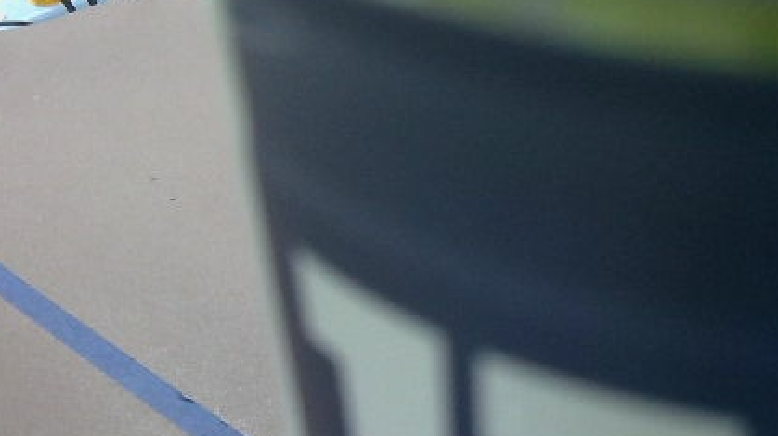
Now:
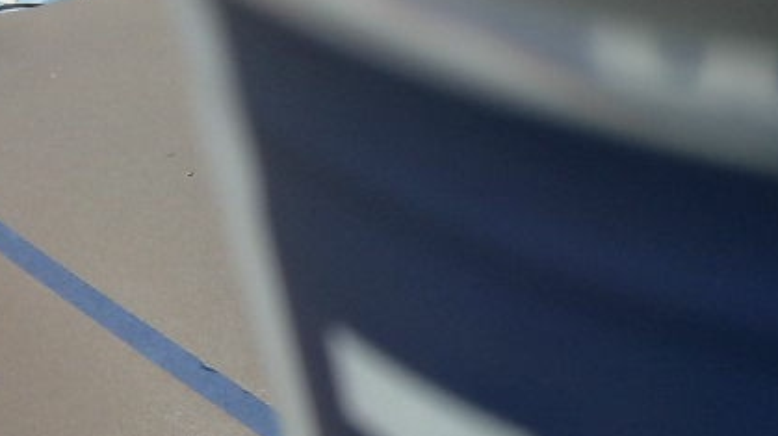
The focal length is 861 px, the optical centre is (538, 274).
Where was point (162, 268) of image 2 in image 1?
[142, 295]
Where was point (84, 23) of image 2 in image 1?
[71, 41]
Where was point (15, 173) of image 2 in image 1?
out of view
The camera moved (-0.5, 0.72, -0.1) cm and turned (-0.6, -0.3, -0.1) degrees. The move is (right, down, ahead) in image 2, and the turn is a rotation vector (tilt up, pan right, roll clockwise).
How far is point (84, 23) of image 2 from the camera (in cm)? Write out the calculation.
Same point in image 1: (71, 41)
Lens distortion: small
Without the rotation = (71, 41) rotated by (0.6, 0.3, 0.1) degrees = (76, 31)
Parallax in x = 76 − 84 = -8 px, too small to triangulate
Depth by eye ≈ 49.1 cm
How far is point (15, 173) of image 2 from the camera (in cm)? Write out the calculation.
Same point in image 1: out of view, so can't triangulate
Depth by eye ≈ 37.6 cm
